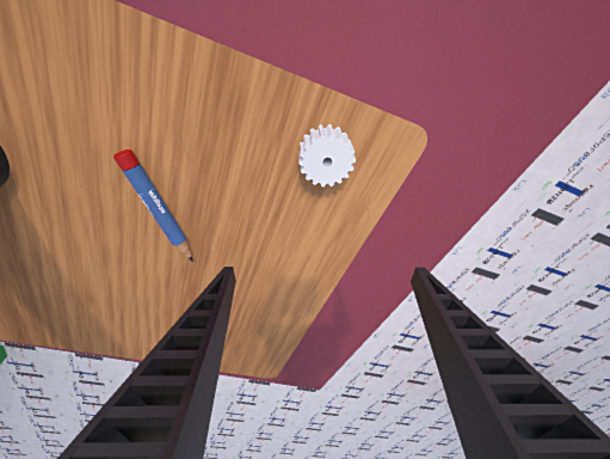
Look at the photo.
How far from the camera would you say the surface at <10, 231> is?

I'd estimate 31.0 centimeters.

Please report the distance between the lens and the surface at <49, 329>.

Its depth is about 41.8 centimeters.

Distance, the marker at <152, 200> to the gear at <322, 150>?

About 16.8 centimeters, straight-line.

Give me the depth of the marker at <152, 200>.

Around 27.4 centimeters.

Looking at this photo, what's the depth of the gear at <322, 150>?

It's about 23.9 centimeters away.

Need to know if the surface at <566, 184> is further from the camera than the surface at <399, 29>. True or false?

true

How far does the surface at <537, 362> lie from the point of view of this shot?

The surface at <537, 362> sits about 212.2 centimeters away.

